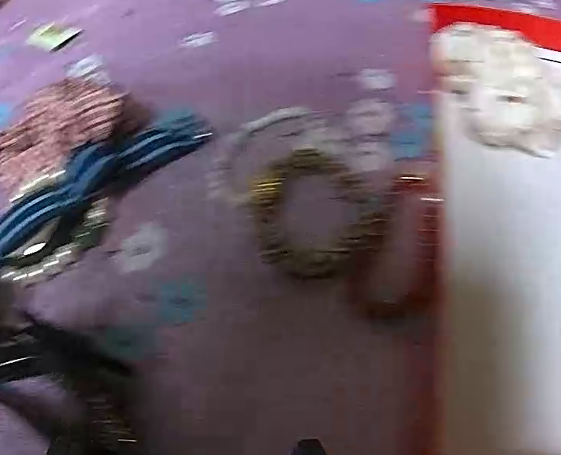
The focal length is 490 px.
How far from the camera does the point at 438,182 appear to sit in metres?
0.222

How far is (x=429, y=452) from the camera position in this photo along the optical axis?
0.153 m

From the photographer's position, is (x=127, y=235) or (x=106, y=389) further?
(x=127, y=235)

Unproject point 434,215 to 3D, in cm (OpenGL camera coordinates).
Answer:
(7.0, 0.8, -21.4)

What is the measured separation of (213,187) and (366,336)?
0.105m

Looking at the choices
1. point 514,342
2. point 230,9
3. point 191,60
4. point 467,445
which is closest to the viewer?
point 467,445

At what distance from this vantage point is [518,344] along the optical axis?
0.566 feet

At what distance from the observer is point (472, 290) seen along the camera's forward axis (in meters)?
0.188

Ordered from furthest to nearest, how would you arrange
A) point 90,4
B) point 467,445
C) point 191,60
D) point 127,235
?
point 90,4 → point 191,60 → point 127,235 → point 467,445

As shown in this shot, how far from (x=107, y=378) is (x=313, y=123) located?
0.166 metres

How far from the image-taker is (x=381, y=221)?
0.212 metres

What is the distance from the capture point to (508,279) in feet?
0.619

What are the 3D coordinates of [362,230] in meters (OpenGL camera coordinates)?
(0.036, 0.000, -0.209)

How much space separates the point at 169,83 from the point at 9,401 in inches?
8.35

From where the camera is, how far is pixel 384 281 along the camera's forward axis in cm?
19.6

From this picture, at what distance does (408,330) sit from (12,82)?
0.341m

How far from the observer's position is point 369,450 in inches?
6.15

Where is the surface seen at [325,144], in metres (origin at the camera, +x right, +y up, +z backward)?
(0.024, 0.043, -0.247)

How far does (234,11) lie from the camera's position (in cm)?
34.4

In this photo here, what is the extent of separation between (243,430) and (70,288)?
0.108 m

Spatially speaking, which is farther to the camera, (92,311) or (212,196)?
(212,196)

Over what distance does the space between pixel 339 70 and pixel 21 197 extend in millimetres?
196
